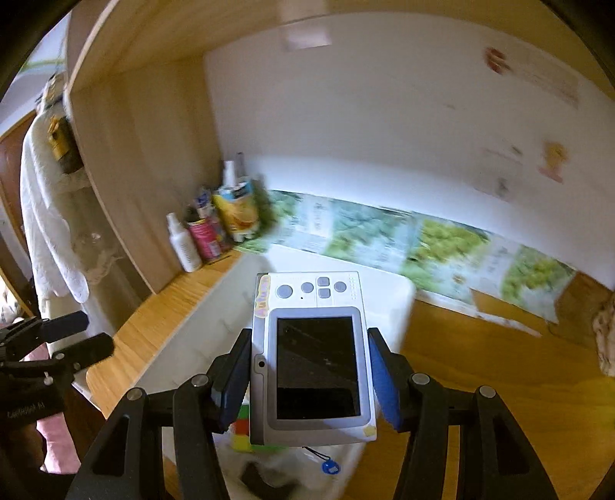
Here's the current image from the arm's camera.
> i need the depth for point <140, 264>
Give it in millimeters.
394
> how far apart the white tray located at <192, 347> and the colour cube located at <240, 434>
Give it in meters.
0.145
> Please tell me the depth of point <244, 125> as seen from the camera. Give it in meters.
0.422
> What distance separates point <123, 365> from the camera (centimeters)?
32.1
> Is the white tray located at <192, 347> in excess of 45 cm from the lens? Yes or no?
no
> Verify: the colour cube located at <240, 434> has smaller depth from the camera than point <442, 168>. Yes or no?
yes
